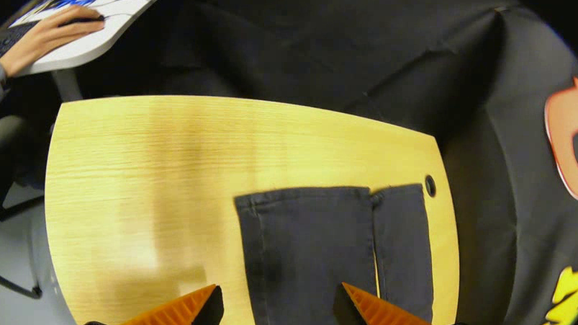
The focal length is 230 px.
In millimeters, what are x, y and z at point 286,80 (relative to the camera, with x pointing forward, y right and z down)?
(674, -8, -291)

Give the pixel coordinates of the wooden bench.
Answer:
[143,180]

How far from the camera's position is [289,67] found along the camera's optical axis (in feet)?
2.087

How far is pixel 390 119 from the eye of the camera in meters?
0.671

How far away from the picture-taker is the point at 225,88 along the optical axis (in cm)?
75.9

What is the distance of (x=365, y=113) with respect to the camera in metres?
0.695

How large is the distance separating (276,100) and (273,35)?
0.251 meters

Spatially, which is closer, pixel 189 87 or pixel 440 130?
pixel 440 130

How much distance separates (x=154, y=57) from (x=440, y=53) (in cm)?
86.8

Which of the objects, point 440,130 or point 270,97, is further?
point 270,97

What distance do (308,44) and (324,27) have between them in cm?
7.6

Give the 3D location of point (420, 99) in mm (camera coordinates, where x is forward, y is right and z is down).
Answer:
(573, 376, -222)

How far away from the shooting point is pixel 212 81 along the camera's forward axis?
0.748 m

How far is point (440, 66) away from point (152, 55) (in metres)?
0.875

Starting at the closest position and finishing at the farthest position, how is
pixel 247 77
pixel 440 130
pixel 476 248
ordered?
pixel 476 248 → pixel 440 130 → pixel 247 77

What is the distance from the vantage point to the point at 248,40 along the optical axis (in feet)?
1.923

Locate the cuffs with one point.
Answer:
(330, 198)

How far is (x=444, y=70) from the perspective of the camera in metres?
0.472

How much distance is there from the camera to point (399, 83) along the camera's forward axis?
1.889ft
